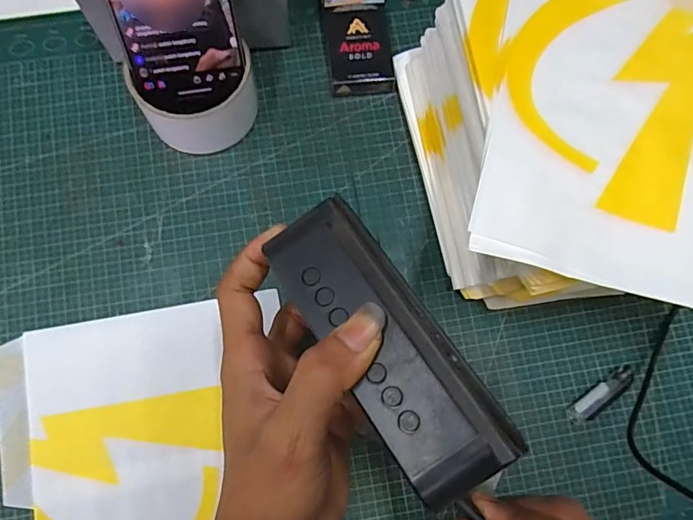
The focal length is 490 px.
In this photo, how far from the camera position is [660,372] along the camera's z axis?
1.123ft

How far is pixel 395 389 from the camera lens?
189 millimetres

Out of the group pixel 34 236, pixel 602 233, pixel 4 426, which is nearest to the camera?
pixel 602 233

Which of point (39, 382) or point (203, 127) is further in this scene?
point (203, 127)

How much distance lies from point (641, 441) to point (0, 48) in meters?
0.552

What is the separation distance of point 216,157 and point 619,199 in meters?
0.271

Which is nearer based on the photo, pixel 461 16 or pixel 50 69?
pixel 461 16

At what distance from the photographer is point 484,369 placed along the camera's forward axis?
0.337 meters

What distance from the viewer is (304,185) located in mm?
374

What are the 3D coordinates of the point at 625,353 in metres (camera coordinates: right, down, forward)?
(0.195, 0.067, 0.343)

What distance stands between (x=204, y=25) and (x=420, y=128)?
161 millimetres

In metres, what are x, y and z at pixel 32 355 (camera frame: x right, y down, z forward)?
(-0.212, 0.065, 0.322)

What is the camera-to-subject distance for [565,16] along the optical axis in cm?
31.5

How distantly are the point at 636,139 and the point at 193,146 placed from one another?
294 mm

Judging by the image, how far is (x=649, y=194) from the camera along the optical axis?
0.288 m

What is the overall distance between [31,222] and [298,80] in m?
0.225

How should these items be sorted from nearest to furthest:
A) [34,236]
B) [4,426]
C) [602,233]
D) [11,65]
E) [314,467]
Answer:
[314,467]
[602,233]
[4,426]
[34,236]
[11,65]

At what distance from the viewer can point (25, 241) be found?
351 mm

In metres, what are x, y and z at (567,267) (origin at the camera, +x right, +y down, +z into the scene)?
(0.119, 0.005, 0.268)

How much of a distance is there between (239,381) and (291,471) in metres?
0.055

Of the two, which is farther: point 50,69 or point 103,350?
point 50,69

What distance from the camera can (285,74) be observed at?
40.1 cm

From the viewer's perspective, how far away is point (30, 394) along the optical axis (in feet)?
1.036
